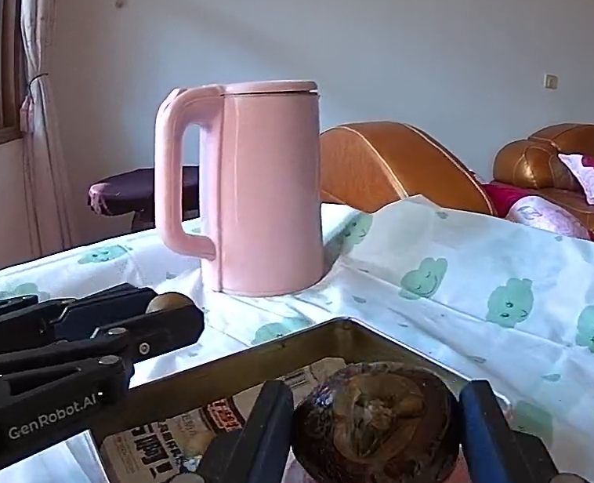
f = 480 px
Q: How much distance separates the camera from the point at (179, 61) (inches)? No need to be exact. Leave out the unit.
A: 90
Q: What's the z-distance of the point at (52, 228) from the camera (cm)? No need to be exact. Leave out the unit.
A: 200
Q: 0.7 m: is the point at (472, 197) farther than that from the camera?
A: yes
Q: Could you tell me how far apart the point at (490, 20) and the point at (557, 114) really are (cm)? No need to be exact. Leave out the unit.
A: 76
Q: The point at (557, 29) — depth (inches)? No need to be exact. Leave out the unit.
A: 99
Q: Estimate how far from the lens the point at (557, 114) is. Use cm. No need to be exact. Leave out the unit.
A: 268
